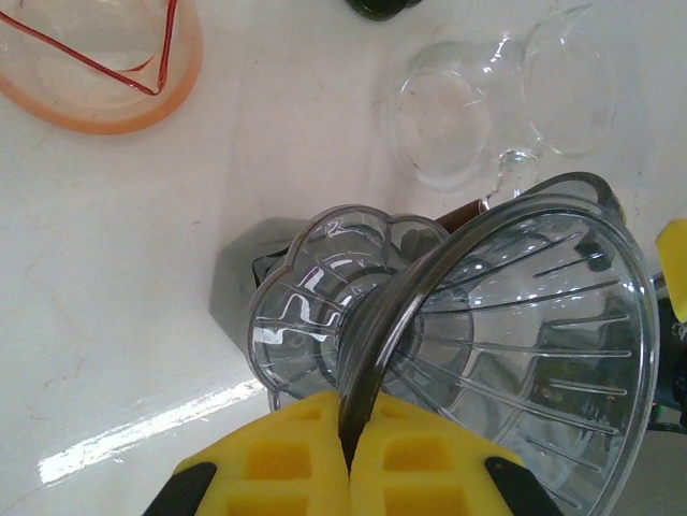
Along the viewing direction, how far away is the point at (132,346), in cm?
23.5 cm
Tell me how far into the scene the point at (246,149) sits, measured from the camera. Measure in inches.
10.1 in
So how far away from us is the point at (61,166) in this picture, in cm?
21.6 cm
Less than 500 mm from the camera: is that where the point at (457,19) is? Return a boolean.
True
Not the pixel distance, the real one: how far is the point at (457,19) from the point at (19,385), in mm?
369 mm
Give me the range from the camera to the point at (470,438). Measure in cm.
6.9 cm
